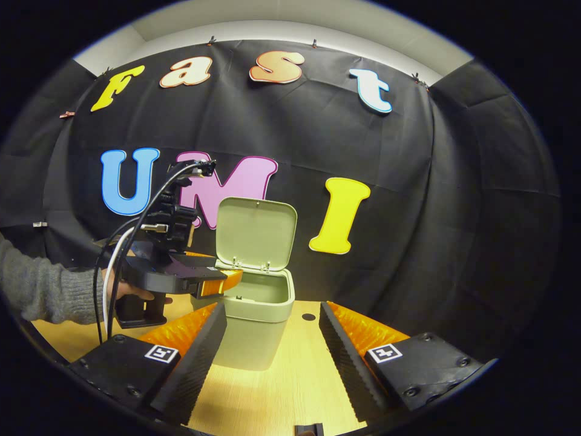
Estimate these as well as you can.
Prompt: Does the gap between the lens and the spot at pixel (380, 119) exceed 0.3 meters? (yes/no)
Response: yes

